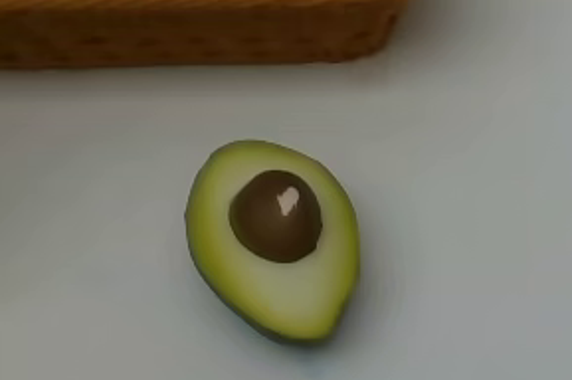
* **the halved avocado width, estimated:** 7.2 centimeters.
* **the halved avocado camera range:** 44.1 centimeters.
